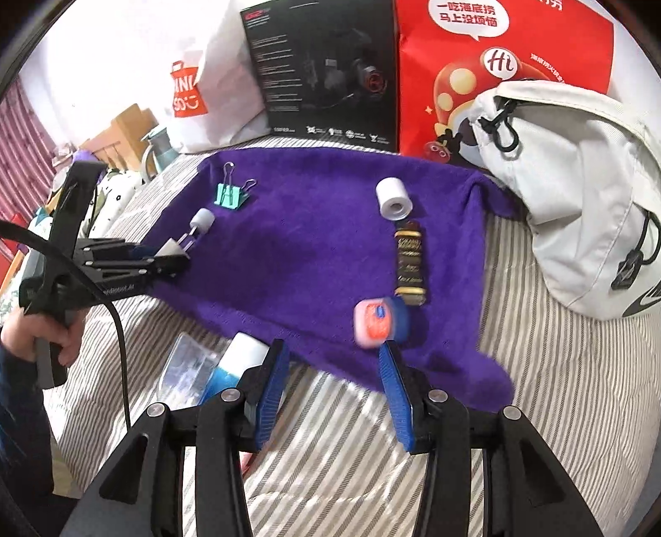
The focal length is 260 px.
Next: depth of pixel (327, 279) minus depth of pixel (259, 390).
Answer:
0.130 m
what's the real distance pixel (327, 279) to pixel (388, 193)
Answer:
0.095 m
As seen in the photo, which lies farther from the camera: pixel (252, 97) or pixel (138, 349)?
Answer:
pixel (252, 97)
What's the camera's distance to pixel (388, 193)?
Answer:
0.220 m
When you look at this picture and think about how far things are from the camera, which would you say is nearer, pixel (330, 89) or pixel (510, 232)?
Answer:
pixel (510, 232)
